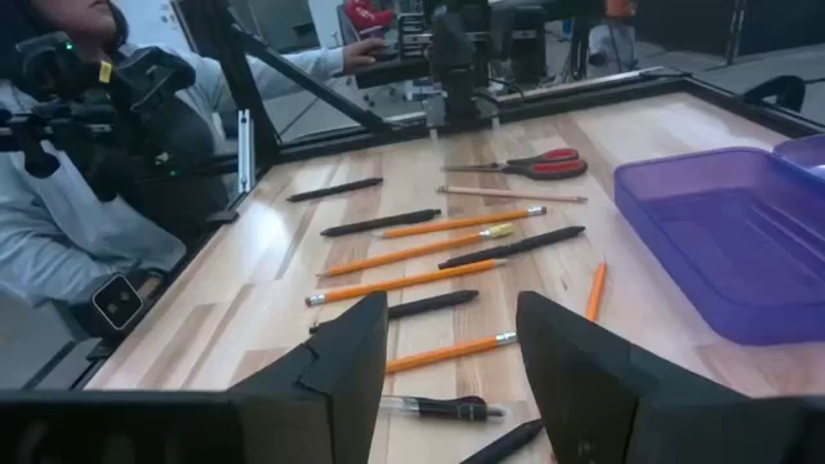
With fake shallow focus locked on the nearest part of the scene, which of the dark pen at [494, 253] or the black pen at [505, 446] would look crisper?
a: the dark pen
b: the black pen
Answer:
b
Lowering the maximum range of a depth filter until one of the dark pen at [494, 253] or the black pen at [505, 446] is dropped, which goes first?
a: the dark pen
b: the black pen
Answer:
a
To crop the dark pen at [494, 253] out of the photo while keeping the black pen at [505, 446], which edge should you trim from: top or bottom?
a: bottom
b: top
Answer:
b
